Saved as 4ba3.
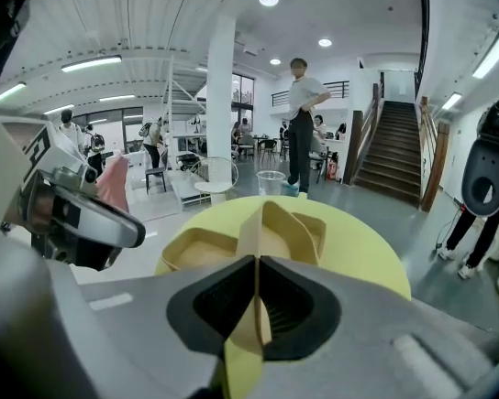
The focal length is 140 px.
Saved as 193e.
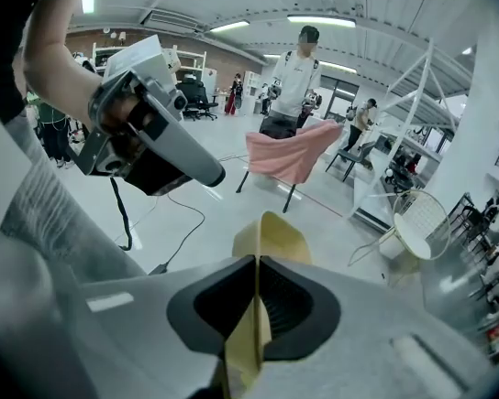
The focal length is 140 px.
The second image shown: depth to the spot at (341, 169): 2.4 m
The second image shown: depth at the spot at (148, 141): 0.1 m
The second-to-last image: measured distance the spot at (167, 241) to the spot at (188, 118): 2.6 m
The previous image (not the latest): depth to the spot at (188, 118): 2.6 m
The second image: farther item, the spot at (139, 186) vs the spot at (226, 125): the spot at (226, 125)
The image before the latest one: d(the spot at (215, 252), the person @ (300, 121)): 1.6 m
